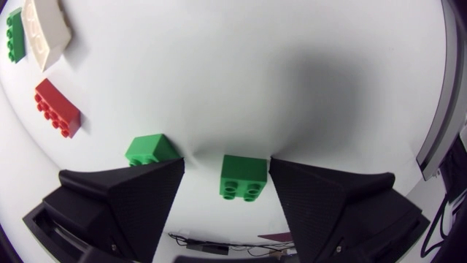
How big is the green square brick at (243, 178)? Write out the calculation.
Actual size: about 3.1 cm
Edge pixels: (220, 176), (267, 181)
Apparent size = sqrt((267 - 220)^2 + (181 - 176)^2) = 47 px
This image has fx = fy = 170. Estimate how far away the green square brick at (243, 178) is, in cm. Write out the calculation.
Distance = focal length * actual size / apparent size = 170 * 3.1 / 47 = 11.2 cm
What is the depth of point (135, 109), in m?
0.098
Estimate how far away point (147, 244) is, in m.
0.061
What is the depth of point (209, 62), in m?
0.072
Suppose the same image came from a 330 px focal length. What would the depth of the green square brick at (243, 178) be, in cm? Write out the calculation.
Distance = focal length * actual size / apparent size = 330 * 3.1 / 47 = 21.8 cm
